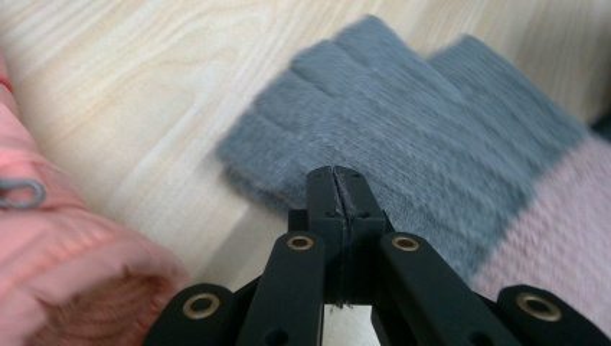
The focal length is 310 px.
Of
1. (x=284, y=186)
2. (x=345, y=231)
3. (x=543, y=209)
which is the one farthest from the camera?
(x=543, y=209)

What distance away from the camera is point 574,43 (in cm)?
18.7

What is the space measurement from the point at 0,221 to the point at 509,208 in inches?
6.27

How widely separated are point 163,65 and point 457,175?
0.134 m

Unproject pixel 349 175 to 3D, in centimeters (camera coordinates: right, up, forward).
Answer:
(1.4, -0.1, 9.8)

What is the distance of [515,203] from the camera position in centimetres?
12.7

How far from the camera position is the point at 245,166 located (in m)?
0.114

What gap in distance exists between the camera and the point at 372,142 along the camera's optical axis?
12.3 cm

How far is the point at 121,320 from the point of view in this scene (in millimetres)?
86

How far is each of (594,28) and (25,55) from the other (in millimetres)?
307

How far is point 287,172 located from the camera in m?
0.110

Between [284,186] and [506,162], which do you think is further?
[506,162]

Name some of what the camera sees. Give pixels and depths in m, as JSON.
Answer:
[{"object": "pink cuff", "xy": [554, 216], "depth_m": 0.129}, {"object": "grey knit", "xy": [402, 123], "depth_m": 0.132}]

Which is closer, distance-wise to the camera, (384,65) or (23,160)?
(23,160)

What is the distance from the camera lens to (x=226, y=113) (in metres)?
0.136

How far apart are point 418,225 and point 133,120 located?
12.0cm

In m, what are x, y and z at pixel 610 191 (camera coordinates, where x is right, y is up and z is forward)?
(0.140, -0.008, 0.143)

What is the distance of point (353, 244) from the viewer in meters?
0.076
